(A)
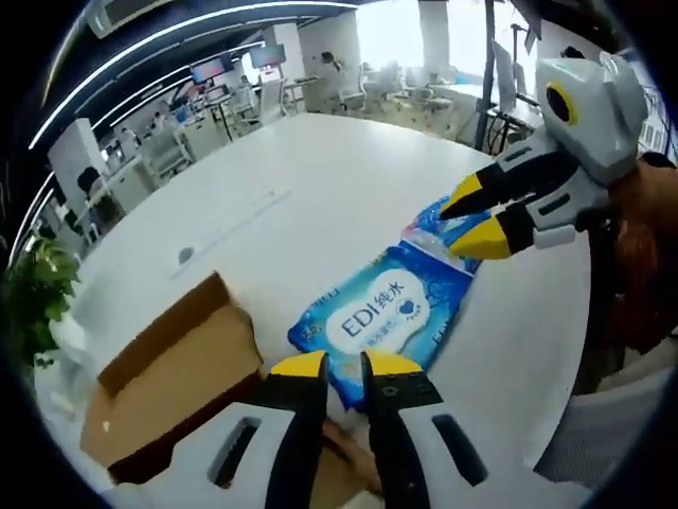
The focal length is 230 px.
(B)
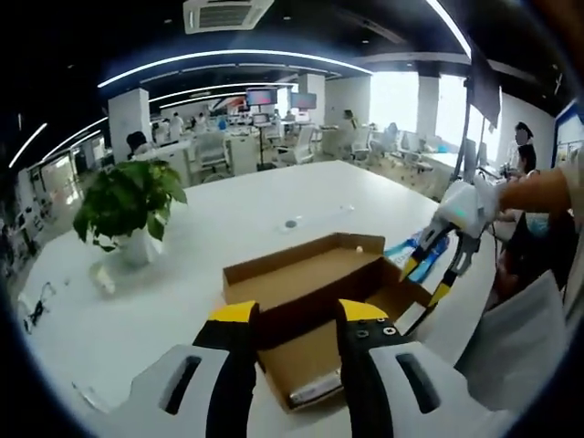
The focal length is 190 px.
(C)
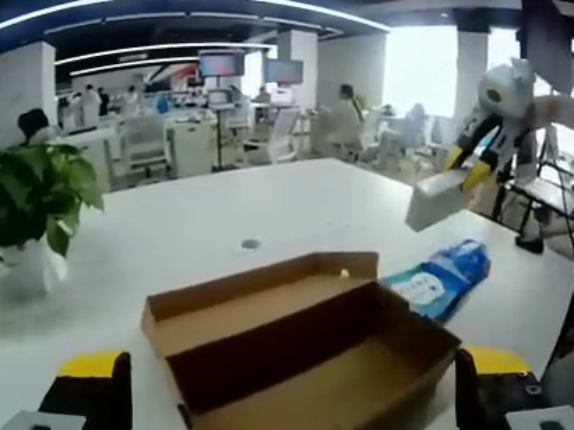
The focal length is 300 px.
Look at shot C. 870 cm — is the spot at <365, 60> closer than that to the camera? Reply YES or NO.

YES

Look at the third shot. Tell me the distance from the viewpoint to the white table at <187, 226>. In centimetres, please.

72.3

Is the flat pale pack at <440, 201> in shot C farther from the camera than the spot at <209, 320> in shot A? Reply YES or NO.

YES

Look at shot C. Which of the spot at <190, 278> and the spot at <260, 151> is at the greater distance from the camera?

spot at <260, 151>

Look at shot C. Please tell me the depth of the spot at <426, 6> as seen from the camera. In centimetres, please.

350.5

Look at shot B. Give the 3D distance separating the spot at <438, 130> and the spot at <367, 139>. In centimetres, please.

208.6

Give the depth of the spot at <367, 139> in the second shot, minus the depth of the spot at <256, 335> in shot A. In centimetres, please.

323.2

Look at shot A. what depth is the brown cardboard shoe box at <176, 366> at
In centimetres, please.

18.3

